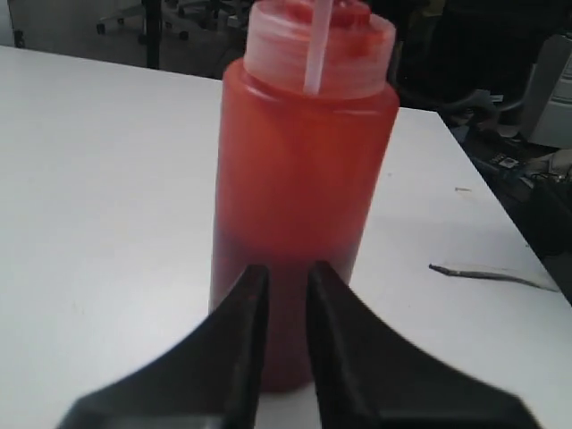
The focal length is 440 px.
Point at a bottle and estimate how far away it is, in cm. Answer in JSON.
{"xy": [304, 171], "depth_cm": 15.3}
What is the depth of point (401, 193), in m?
0.398
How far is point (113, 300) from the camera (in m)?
0.250
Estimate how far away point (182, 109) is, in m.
0.484
